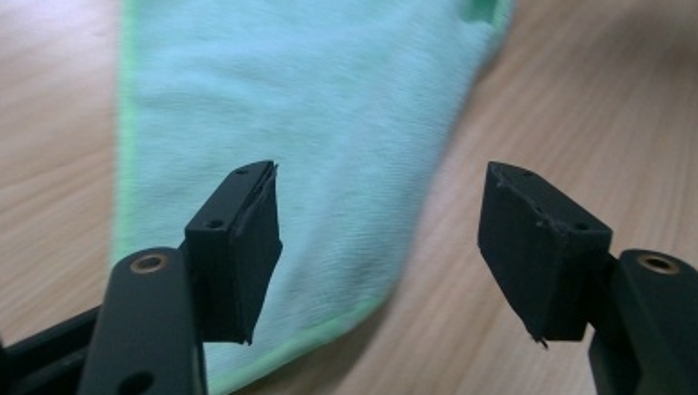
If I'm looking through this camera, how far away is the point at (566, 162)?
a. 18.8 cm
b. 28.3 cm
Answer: a. 18.8 cm
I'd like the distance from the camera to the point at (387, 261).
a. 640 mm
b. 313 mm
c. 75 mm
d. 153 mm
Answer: d. 153 mm
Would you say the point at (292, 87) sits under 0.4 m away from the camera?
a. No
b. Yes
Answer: b. Yes
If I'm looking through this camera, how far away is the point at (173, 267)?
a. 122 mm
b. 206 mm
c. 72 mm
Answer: c. 72 mm
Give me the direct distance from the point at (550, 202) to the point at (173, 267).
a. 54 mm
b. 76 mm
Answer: b. 76 mm
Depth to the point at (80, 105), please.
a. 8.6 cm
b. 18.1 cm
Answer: b. 18.1 cm
